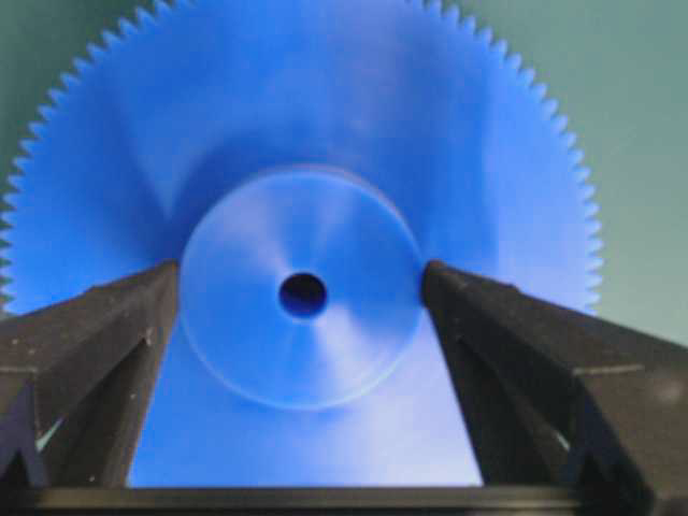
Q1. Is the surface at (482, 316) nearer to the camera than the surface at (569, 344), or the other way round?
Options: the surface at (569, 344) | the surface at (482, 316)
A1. the surface at (569, 344)

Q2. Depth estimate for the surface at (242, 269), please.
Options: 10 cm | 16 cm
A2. 16 cm

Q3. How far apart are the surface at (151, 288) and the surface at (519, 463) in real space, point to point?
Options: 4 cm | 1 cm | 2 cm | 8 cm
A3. 8 cm

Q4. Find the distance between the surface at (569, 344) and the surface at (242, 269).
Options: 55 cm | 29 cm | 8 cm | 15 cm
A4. 8 cm

